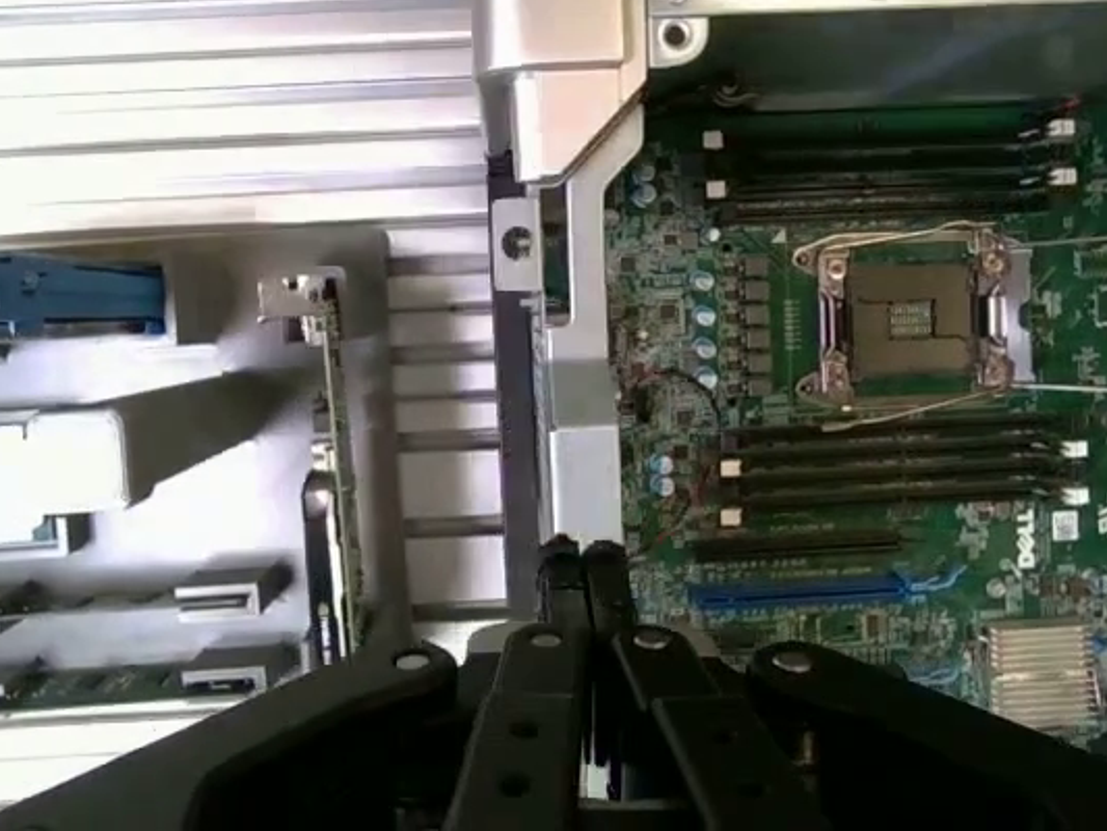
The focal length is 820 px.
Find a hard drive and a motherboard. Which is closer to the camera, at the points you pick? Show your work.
Hard drive: at (32, 293), depth ≈ 23.7 cm
Motherboard: at (686, 333), depth ≈ 35.2 cm
Depths: 23.7 < 35.2
Closer to the camera: hard drive
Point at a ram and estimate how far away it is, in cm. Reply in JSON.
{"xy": [117, 680], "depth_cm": 36.3}
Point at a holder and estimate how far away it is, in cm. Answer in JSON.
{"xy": [75, 462], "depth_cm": 22.4}
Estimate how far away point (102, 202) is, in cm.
36.6
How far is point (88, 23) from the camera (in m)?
0.364
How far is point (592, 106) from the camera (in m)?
0.204
